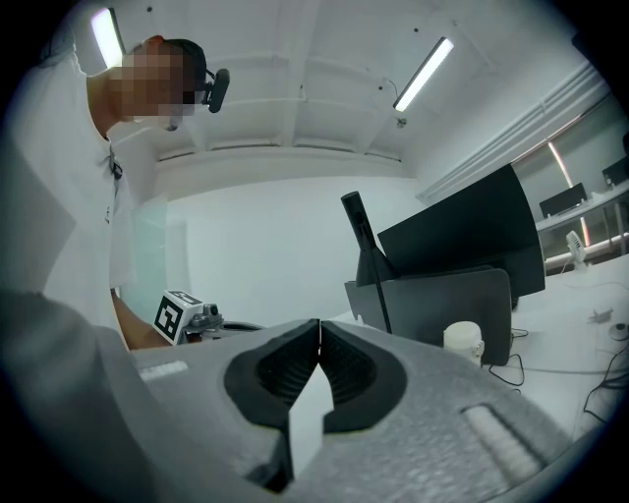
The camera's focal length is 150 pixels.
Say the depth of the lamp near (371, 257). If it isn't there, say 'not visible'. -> roughly 0.35 m
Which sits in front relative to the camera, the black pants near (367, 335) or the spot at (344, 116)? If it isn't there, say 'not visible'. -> not visible
